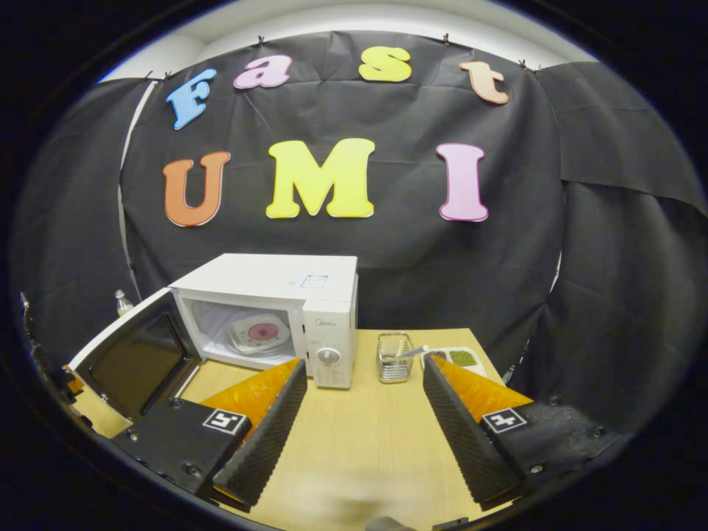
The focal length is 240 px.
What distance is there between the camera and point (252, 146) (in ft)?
2.150

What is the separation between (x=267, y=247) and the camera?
0.774 m

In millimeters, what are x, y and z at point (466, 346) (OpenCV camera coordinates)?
(338, 277, 614)

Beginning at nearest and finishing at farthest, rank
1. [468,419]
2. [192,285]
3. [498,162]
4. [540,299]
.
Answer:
[468,419] → [192,285] → [498,162] → [540,299]

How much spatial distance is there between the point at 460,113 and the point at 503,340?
1.082 metres

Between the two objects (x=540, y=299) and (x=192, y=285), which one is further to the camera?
(x=540, y=299)

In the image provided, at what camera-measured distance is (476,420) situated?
67mm

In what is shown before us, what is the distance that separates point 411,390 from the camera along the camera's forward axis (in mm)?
465

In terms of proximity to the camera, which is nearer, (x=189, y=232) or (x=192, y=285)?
(x=192, y=285)

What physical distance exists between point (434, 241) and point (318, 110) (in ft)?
2.202

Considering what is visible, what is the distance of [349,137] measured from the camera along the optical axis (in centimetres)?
69.7

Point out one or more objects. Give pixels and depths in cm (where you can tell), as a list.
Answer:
- wire basket (394, 358)
- white microwave (281, 284): 48.3 cm
- wooden table (354, 443): 32.1 cm

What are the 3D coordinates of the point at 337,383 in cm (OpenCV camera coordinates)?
(-3.7, 29.1, 45.7)

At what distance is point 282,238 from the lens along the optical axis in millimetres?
768

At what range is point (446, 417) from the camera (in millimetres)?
87

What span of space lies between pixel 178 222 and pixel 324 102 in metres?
0.754

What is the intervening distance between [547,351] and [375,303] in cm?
79.3

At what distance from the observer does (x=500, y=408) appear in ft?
0.225
